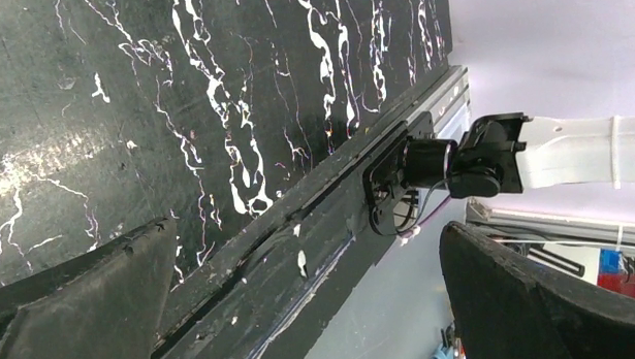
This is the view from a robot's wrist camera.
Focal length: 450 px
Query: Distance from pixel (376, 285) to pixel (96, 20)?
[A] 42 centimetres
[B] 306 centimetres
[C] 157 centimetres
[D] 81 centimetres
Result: [A]
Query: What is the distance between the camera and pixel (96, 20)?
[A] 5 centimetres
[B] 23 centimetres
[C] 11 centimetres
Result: [B]
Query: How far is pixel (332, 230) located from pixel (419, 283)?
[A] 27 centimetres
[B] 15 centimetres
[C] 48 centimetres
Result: [A]
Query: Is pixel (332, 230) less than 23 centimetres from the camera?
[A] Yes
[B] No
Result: [B]
